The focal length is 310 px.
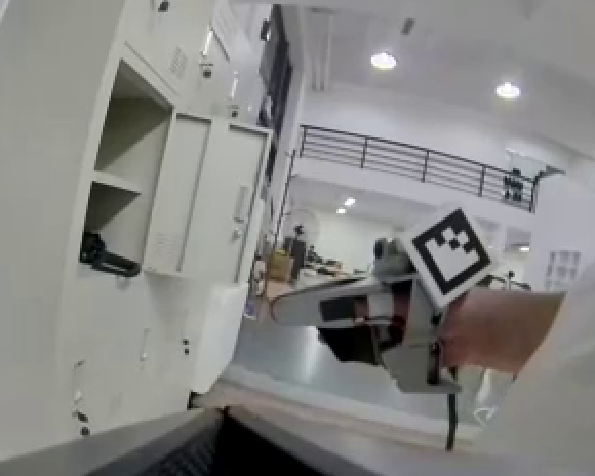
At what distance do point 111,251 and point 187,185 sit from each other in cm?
27.4

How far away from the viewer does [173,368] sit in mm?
1009

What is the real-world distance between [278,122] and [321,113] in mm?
1175

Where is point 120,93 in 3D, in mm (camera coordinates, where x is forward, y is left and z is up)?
(665, 429, 383)

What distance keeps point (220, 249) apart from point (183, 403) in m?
0.879

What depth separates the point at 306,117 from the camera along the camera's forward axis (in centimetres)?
711.2

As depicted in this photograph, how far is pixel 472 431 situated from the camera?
6.231 ft

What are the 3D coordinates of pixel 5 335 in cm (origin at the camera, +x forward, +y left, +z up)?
(41.5, 56.7, -19.2)

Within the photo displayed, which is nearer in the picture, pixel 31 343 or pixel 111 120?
pixel 31 343

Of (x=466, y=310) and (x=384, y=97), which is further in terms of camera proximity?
(x=384, y=97)

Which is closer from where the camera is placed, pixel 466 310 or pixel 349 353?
pixel 466 310

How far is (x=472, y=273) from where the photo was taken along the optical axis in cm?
24.2

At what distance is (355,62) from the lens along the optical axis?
6.192 meters

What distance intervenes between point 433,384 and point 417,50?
6601 mm

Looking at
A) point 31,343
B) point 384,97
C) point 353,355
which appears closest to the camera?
point 353,355

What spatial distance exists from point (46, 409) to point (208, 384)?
1.070 metres

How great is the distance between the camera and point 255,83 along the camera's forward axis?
1.382 m

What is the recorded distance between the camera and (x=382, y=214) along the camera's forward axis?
7.194 meters

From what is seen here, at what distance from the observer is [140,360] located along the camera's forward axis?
74.7 cm

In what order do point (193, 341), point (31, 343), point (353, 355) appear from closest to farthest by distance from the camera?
point (353, 355) → point (31, 343) → point (193, 341)

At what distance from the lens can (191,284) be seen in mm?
1041

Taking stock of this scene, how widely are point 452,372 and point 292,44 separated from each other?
6839 millimetres

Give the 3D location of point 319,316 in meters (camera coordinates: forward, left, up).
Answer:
(0.260, -0.019, -0.066)
